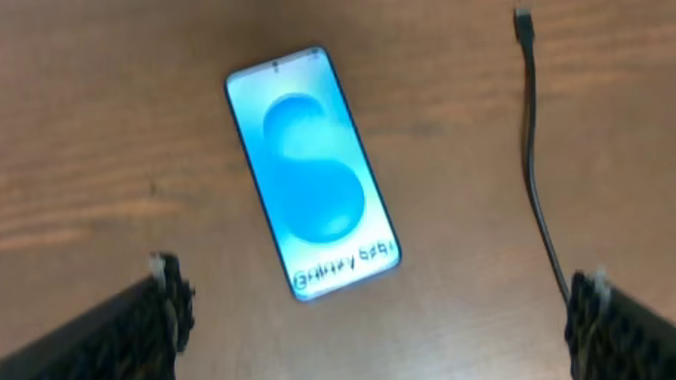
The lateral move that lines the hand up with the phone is 0.044m left.
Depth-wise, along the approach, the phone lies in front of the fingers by 0.200m.
